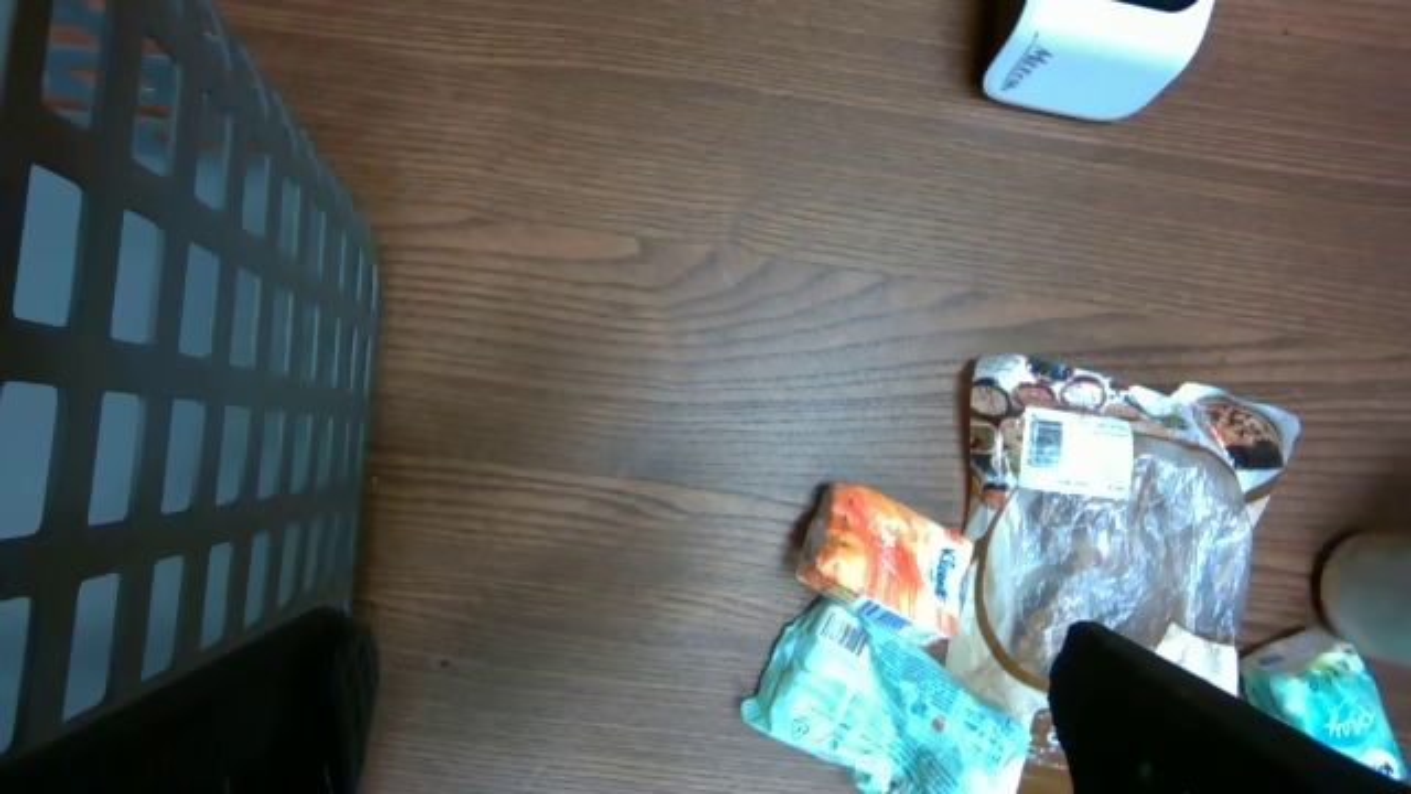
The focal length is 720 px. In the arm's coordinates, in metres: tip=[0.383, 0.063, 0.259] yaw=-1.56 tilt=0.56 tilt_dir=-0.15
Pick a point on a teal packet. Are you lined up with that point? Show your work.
Teal packet: pixel (860, 702)
Spot straight below the gripper: (653, 516)
Offset right in the image: about 0.098 m
Offset up in the image: about -0.085 m
Image right, in the arm's axes = (cos(yaw), sin(yaw)) = (cos(-1.56), sin(-1.56)) = (0.011, -1.000)
Image up, in the arm's axes = (-sin(yaw), cos(yaw)) = (1.000, 0.011)
Move = offset right * image right + offset up * image up = 0.098 * (0.011, -1.000) + (-0.085) * (1.000, 0.011) = (-0.084, -0.099) m
Target = tip + move = (0.383, 0.063) + (-0.084, -0.099) = (0.299, -0.036) m
Length of the move = sqrt((-0.084)^2 + (-0.099)^2) = 0.130 m
Lined up (within 0.02 m)? 0.130 >= 0.02, so no
